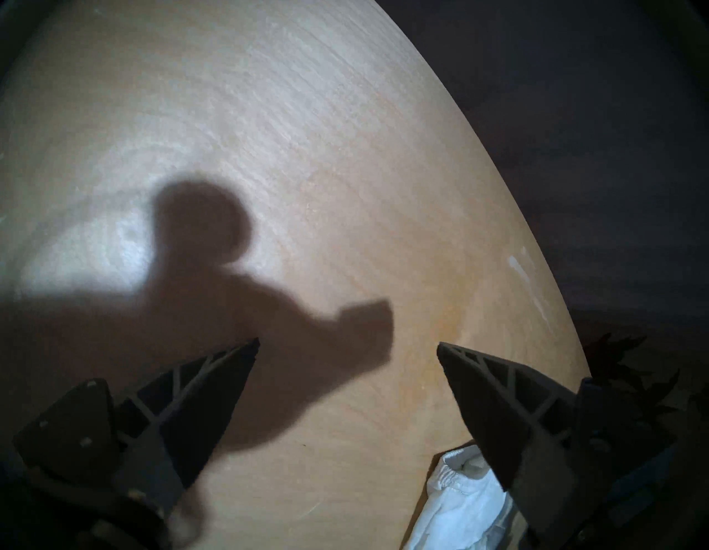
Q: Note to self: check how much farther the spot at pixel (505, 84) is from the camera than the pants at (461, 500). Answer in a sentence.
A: Relative to the pants at (461, 500), the spot at pixel (505, 84) is further back by 0.420 metres.
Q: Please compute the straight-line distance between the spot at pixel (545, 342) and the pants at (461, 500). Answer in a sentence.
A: The vector from the spot at pixel (545, 342) to the pants at (461, 500) has a length of 0.193 metres.
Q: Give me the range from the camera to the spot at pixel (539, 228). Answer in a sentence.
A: The distance between the lens and the spot at pixel (539, 228) is 0.922 metres.
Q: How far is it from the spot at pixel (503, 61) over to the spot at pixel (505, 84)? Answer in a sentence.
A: As the crow flies, the spot at pixel (503, 61) to the spot at pixel (505, 84) is 0.063 metres.
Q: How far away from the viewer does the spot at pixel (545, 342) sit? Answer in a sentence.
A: In camera coordinates, the spot at pixel (545, 342) has a depth of 0.279 metres.
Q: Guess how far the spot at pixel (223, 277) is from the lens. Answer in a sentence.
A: From the lens, the spot at pixel (223, 277) is about 0.112 metres away.
